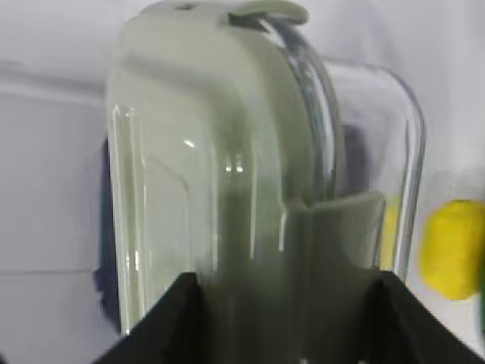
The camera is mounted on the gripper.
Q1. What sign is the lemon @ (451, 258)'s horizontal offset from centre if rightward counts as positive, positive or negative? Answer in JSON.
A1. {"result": "positive"}

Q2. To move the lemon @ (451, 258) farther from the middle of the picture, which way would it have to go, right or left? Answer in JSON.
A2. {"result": "right"}

